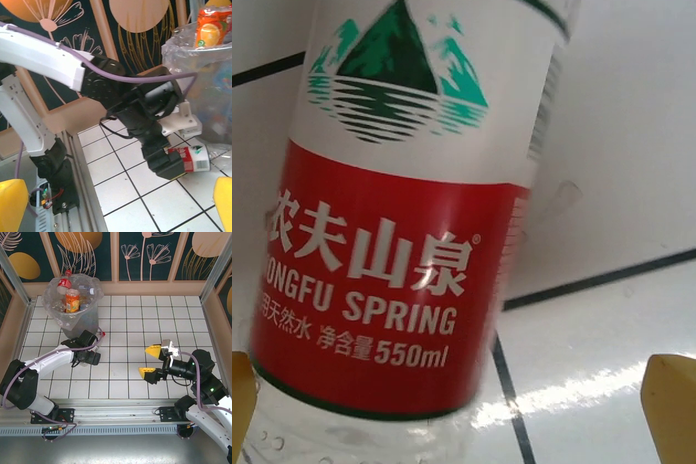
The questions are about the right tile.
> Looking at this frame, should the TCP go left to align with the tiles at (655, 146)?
no
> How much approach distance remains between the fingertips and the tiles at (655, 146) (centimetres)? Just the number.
6.8
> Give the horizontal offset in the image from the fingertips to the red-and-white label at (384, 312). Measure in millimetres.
13 to the left
